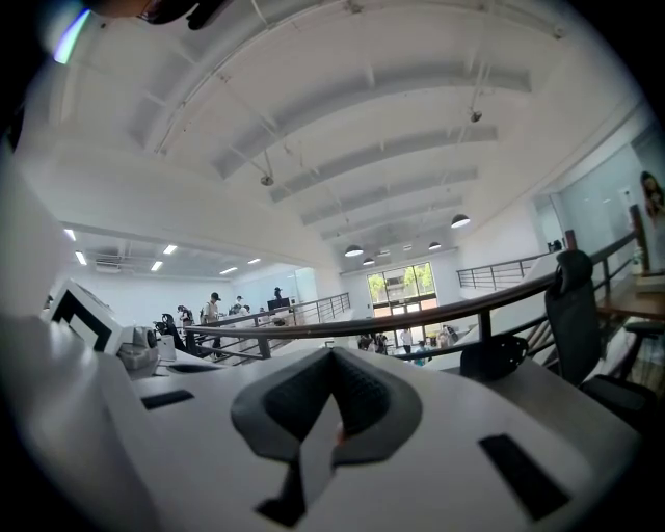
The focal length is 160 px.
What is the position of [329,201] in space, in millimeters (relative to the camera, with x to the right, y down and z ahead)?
(-115, -1873, 4152)

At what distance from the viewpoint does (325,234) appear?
581.8cm

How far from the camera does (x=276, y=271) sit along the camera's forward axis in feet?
18.06

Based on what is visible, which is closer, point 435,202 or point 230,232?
point 230,232

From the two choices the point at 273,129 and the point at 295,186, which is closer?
the point at 273,129

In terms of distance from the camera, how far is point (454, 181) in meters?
3.35

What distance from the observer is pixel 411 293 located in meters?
5.96

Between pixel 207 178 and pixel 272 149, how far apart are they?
4.039 ft

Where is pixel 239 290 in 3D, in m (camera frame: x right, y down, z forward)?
(-3.776, 0.877, 5.693)

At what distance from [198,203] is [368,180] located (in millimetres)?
3575

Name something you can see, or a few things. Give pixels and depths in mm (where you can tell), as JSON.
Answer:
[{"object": "dark curved metal railing", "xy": [416, 317], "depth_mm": 718}, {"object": "black office chair", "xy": [575, 312]}, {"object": "white beamed ceiling", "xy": [343, 134], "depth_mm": 2239}]

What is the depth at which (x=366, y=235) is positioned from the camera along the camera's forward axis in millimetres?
6133

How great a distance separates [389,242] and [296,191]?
413.9 cm

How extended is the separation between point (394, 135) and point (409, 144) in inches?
16.33

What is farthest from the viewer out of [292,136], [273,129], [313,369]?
[292,136]

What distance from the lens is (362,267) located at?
6528 mm

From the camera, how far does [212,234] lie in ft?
6.91

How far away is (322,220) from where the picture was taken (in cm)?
491.1
